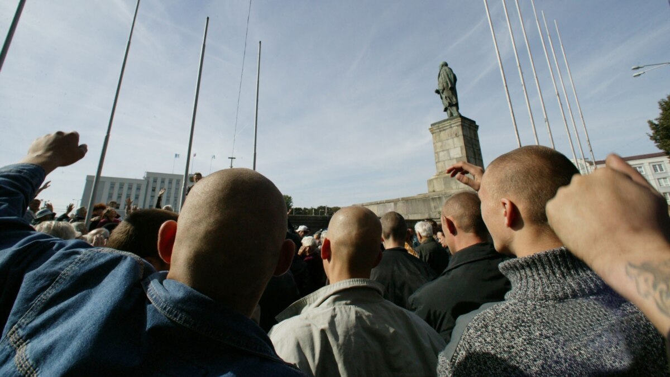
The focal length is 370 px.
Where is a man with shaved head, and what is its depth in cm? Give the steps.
Pixel: (462, 268)
Opposite edges: (445, 340), (476, 194)
Span in the image = √((476 - 445)² + (340 - 194)²) = 149 px
True span ≈ 58.6 cm
Depth = focal length · true span / span in the image = 370 · 58.6 / 149 = 145.5 cm
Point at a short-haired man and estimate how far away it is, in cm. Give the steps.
Pixel: (354, 313)
Opposite edges: (331, 219), (371, 374)
Span in the image = √((371 - 331)² + (374 - 219)²) = 160 px
True span ≈ 46.9 cm
Depth = focal length · true span / span in the image = 370 · 46.9 / 160 = 108.5 cm
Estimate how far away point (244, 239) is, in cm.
72.4
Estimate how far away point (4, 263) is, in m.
0.703
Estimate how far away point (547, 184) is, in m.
0.915
